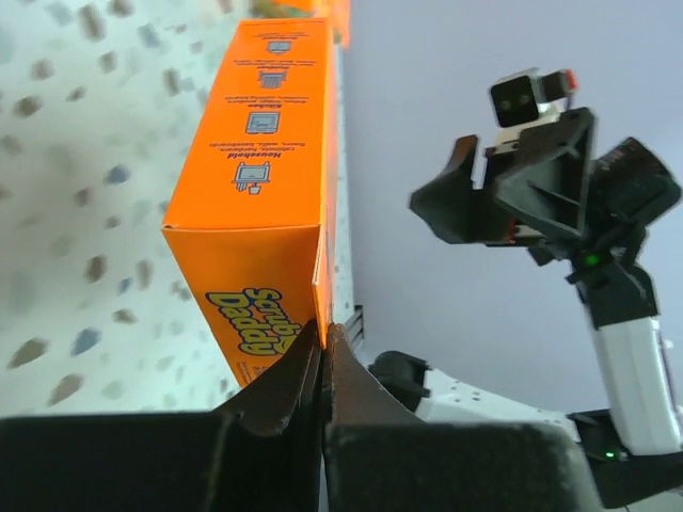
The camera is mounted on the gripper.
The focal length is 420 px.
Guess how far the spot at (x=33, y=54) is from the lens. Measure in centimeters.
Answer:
Approximately 21.0 cm.
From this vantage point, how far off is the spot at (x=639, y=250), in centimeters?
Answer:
Around 36.7 cm.
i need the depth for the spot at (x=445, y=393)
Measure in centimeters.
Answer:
About 50.6 cm from the camera.
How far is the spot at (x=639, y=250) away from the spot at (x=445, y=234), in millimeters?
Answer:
approx 182 mm
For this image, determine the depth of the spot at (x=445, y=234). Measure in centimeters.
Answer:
Around 34.2 cm.
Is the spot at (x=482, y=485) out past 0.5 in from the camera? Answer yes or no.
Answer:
Yes
